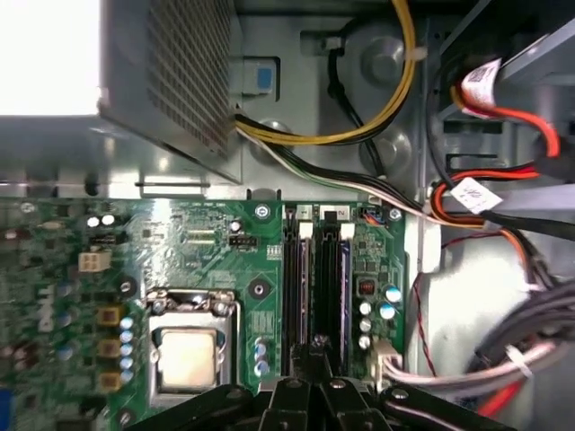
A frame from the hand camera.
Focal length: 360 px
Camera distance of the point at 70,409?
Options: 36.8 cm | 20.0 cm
20.0 cm

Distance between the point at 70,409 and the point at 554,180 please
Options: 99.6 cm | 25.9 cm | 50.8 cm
25.9 cm

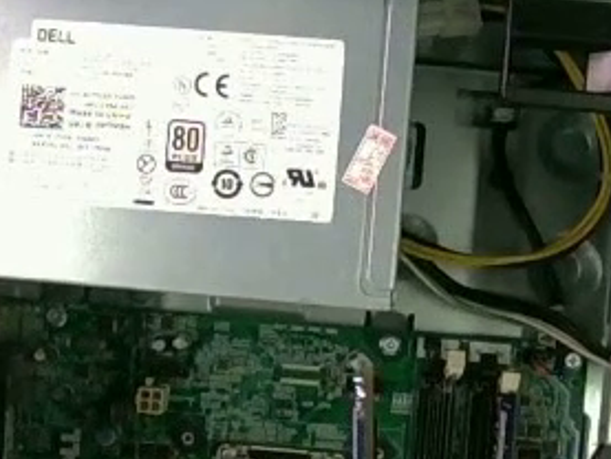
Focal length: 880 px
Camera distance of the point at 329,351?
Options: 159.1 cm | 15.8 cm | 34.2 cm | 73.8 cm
34.2 cm

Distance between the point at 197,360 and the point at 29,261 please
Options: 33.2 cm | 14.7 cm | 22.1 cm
14.7 cm

